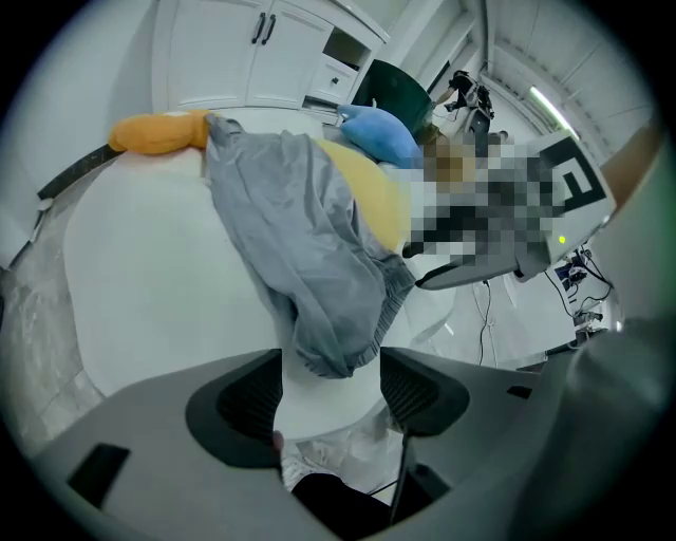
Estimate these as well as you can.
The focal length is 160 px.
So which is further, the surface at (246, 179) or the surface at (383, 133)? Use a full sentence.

Of the surface at (246, 179) and the surface at (383, 133), the one sitting further away is the surface at (383, 133).

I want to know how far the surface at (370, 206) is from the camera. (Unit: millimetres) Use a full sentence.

Measured from the camera, the surface at (370, 206) is 264 mm away.

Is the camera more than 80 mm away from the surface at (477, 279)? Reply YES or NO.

YES.

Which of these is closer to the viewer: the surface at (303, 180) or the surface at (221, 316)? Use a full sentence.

Comparing how far the surface at (303, 180) and the surface at (221, 316) are from the camera, the nearer is the surface at (221, 316).

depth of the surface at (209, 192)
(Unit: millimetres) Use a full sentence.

Along the camera's viewing axis, the surface at (209, 192) is 155 mm out.

